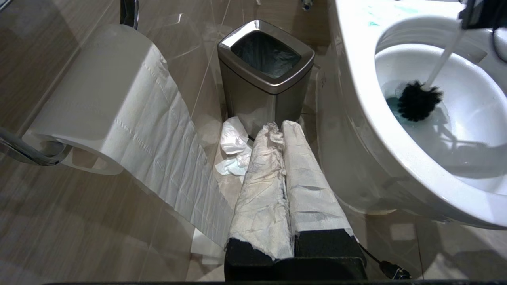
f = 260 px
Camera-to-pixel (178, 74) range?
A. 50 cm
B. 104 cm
A.

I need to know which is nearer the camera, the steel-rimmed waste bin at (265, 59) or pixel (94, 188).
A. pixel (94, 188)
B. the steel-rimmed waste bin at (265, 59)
A.

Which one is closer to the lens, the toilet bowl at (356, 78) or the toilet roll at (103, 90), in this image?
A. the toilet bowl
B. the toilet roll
B.

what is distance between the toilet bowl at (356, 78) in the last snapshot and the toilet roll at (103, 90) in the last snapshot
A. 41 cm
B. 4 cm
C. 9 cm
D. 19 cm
A.

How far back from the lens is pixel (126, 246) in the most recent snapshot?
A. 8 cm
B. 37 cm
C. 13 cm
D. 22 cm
B.

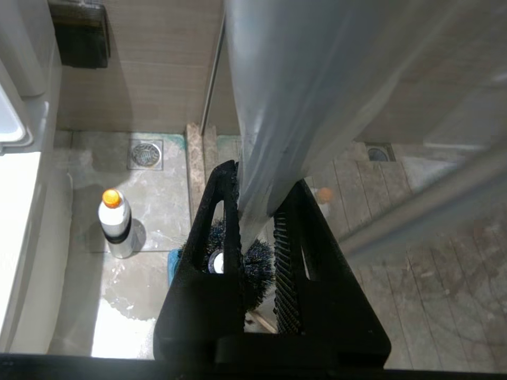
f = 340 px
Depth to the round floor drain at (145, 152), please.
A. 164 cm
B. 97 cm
B.

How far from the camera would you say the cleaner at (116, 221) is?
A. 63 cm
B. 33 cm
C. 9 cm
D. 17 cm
A.

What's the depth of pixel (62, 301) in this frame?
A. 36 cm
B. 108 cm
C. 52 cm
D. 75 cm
D.

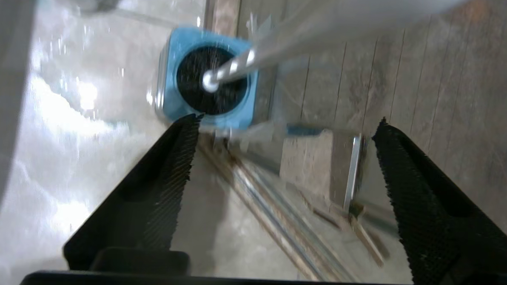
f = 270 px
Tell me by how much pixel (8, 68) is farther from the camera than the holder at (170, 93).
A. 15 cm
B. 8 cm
B.

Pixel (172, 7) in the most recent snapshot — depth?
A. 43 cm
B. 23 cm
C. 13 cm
A.

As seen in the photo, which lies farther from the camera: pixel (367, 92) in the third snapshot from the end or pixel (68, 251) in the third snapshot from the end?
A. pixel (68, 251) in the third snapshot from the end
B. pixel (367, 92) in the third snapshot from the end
B.

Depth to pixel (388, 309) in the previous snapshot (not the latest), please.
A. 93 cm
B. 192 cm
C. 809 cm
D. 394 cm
A.

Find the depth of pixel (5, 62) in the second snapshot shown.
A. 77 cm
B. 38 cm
B.

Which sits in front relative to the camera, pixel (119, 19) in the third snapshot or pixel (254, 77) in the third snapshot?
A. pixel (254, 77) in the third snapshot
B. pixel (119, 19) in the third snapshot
A.

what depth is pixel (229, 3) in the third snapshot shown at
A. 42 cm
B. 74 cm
A.

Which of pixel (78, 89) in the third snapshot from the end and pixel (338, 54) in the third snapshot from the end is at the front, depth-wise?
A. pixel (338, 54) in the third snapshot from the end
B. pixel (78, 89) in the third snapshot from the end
B.

